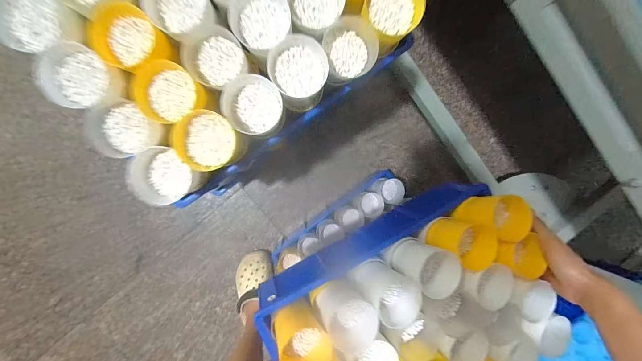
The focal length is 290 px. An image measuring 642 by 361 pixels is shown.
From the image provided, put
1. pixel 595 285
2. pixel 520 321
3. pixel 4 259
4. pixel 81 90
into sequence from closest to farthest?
pixel 81 90 → pixel 595 285 → pixel 520 321 → pixel 4 259

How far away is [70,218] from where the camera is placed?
798 mm

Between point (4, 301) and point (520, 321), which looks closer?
point (520, 321)

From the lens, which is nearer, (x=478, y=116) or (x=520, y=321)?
(x=520, y=321)

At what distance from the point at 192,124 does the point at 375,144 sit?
63.0 cm

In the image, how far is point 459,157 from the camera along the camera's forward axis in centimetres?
73.1

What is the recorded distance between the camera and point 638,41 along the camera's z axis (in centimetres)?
24.8

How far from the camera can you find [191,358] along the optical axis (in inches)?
34.54

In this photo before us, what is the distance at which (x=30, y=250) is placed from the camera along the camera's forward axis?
78.8 cm

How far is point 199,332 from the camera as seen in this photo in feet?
2.853

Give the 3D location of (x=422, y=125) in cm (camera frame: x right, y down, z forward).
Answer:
(30.4, -16.4, 86.5)

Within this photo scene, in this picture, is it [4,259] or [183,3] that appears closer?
[183,3]

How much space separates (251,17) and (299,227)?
0.639m

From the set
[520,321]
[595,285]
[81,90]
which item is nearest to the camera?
[81,90]

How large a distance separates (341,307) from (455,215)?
22.4cm

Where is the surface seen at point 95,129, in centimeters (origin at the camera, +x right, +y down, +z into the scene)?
(-23.9, -5.4, 30.7)

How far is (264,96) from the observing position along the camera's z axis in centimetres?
34.2

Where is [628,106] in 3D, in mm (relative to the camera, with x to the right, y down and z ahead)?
(322, -77, 303)

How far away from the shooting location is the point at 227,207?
2.798ft

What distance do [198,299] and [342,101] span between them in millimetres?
725

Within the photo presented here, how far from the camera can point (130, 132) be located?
13.27 inches

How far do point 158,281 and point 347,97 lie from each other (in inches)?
30.55

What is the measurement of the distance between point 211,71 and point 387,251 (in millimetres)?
341
